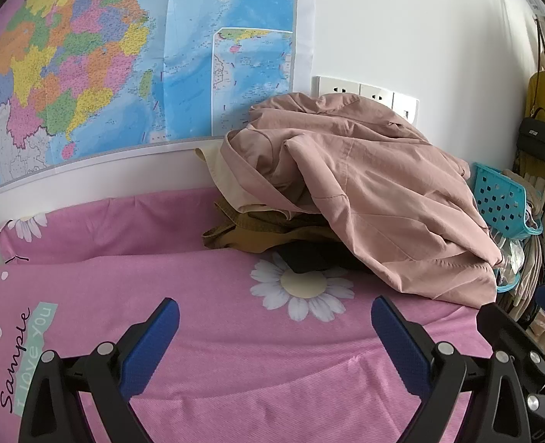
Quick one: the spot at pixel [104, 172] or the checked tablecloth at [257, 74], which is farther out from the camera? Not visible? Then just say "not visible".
not visible
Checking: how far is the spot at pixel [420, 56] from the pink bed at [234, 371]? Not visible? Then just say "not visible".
Just about 24.3 inches.
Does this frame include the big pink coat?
yes
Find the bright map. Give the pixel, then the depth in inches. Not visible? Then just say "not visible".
[119, 64], 9.9 inches
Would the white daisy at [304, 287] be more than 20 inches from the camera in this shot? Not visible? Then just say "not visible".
no
